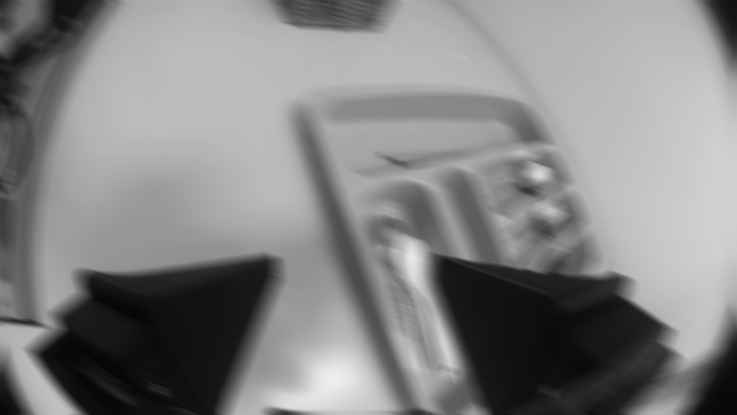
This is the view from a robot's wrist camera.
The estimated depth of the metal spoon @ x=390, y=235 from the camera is 7 in.
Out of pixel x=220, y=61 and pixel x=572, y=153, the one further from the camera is pixel x=572, y=153.
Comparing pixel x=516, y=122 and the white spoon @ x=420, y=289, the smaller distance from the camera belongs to the white spoon @ x=420, y=289.
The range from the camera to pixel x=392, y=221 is 7 in.
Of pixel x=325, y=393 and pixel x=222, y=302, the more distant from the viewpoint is pixel x=325, y=393.
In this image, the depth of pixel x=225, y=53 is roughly 9 in.
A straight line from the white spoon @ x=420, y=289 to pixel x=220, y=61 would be 11 in long.
